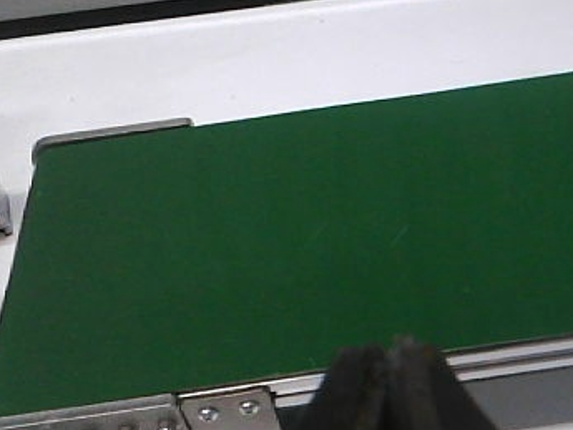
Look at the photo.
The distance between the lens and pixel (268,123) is 404 millimetres.
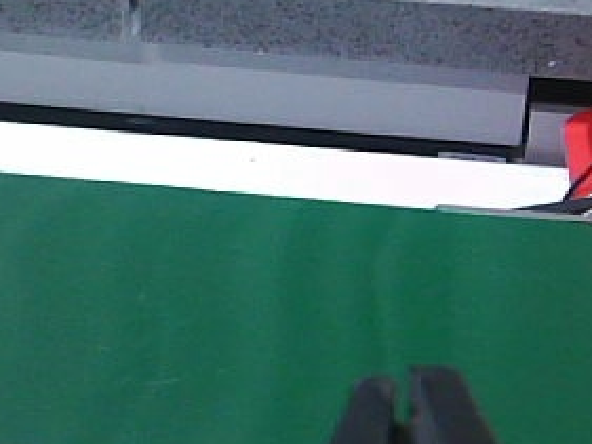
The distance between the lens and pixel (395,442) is 96 millimetres.
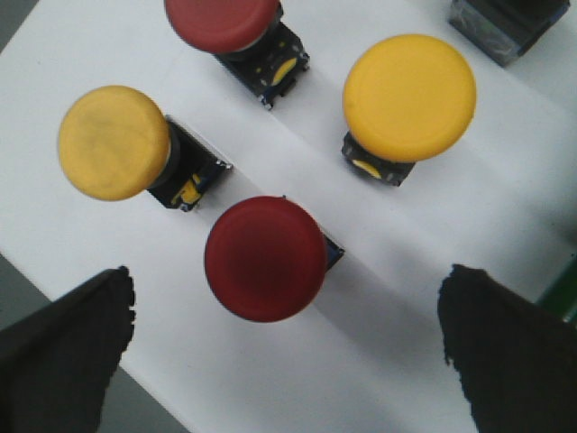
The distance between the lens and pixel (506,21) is 170 millimetres.
